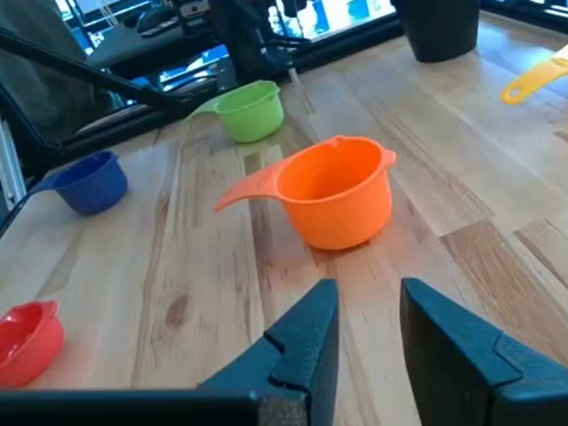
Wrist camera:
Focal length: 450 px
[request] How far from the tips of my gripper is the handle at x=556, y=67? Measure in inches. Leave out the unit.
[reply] 14.1
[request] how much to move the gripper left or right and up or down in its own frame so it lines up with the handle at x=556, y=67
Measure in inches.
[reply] right 7.2 and up 1.8
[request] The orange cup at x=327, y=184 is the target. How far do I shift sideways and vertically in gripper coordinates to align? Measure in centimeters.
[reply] left 1.4 and down 4.6
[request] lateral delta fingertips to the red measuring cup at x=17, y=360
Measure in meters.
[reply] left 0.226
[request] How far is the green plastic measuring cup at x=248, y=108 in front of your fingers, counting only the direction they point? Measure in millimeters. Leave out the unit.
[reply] 429
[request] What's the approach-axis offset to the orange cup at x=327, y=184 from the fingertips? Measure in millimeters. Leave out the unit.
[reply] 262
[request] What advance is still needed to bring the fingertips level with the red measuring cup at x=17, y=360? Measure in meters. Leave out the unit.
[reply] 0.152
